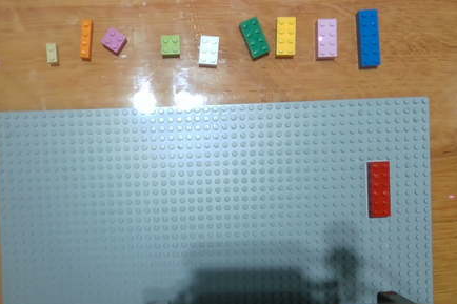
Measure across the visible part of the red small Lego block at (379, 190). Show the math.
Physical size ≈ 4.8 cm
Edge pixels: (378, 162), (380, 217)
Apparent size = √((380 - 378)² + (217 - 162)²) = 55 px
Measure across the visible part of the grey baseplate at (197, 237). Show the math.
Physical size ≈ 38.0 cm
Edge pixels: (1, 246), (430, 227)
Apparent size = √((430 - 1)² + (246 - 227)²) = 429 px
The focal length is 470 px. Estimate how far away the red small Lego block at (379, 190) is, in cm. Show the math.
Distance from the camera = focal length × physical size / apparent size = 470 × 4.8 / 55 = 41.0 cm
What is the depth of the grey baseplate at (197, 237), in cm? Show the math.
Distance from the camera = focal length × physical size / apparent size = 470 × 38.0 / 429 = 41.6 cm
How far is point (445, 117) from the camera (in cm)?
42.4
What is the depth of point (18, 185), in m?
0.425
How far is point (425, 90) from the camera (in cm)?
42.3
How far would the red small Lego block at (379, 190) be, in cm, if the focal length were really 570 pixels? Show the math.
Distance from the camera = focal length × physical size / apparent size = 570 × 4.8 / 55 = 49.7 cm
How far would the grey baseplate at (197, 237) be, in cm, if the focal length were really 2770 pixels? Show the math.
Distance from the camera = focal length × physical size / apparent size = 2770 × 38.0 / 429 = 245.4 cm
